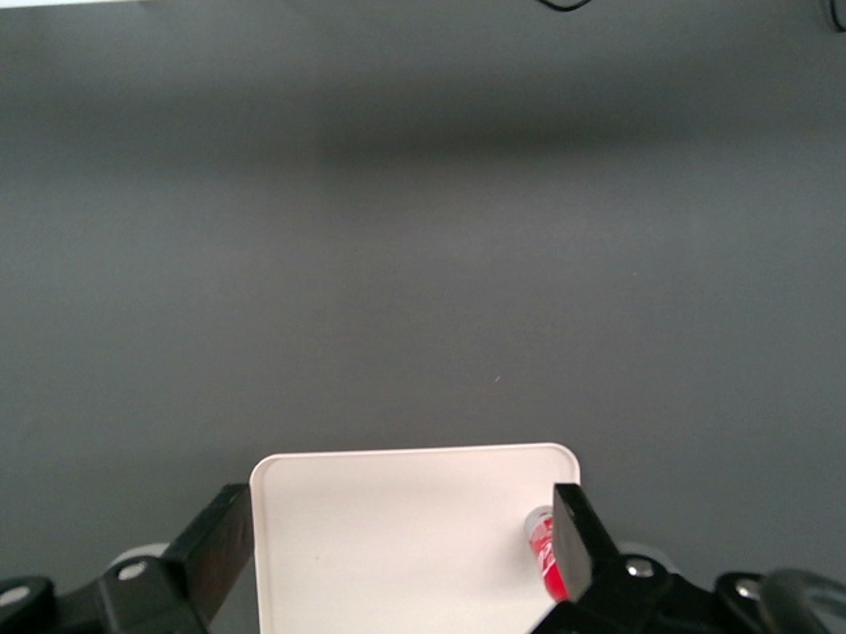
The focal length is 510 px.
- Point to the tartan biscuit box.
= No tartan biscuit box in this image.
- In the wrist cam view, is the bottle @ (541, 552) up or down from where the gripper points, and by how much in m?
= down 0.235
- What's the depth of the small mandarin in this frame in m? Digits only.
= Small mandarin not visible.
